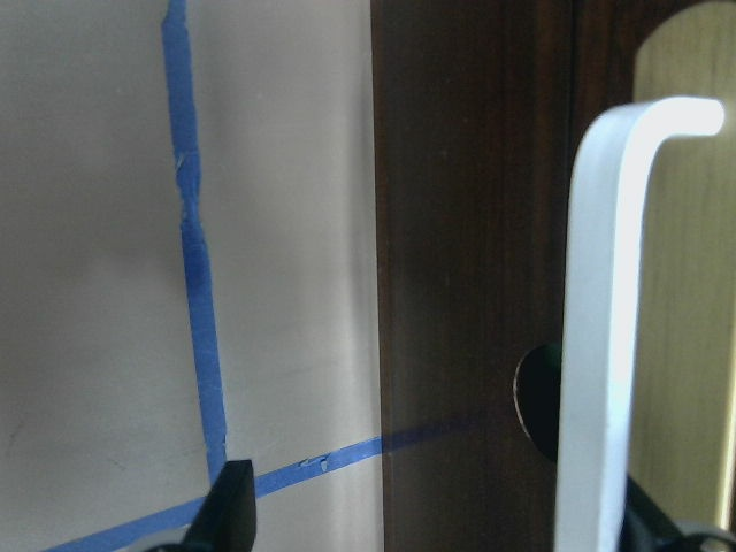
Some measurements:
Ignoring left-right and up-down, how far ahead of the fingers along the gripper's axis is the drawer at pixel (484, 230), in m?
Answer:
0.036
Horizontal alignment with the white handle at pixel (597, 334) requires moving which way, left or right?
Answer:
right
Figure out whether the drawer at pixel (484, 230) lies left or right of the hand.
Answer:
right
